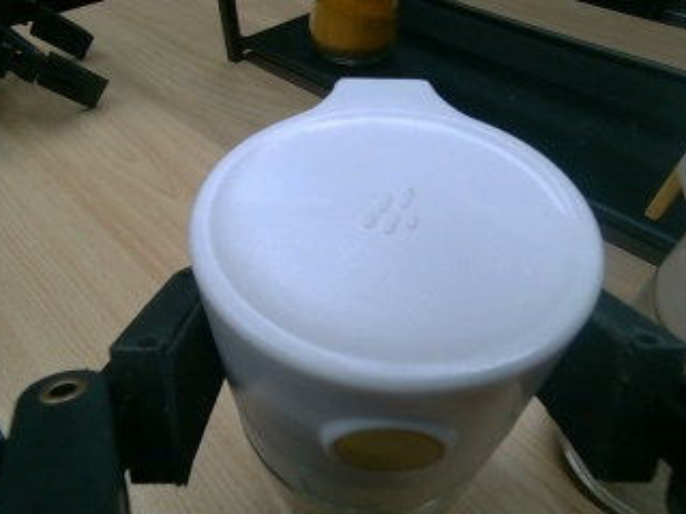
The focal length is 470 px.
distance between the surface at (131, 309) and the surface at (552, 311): 7.7 in.
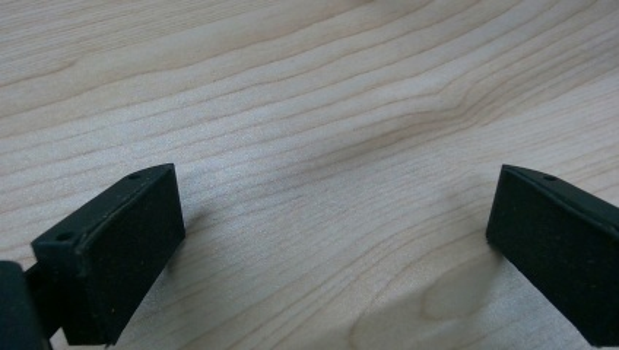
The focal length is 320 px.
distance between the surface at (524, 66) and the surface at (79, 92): 6.7 in.
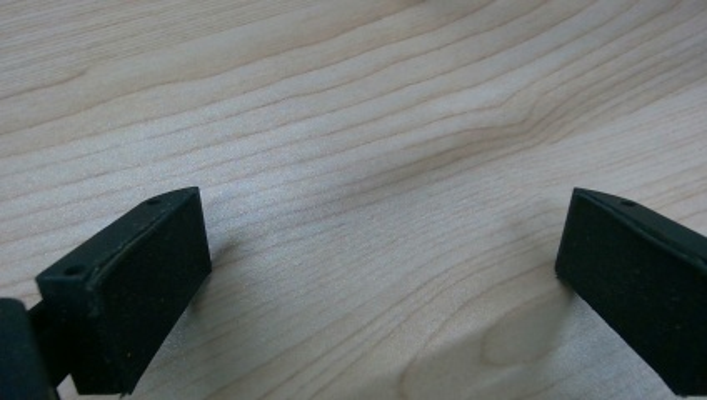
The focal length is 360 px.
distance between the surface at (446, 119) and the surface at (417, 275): 2.0 in.
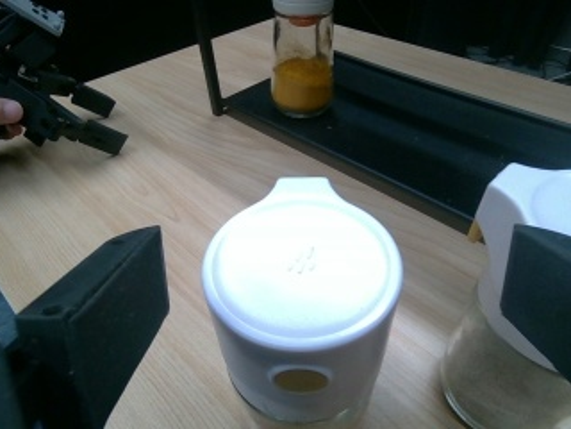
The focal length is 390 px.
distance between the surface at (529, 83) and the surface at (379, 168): 12.0 in.
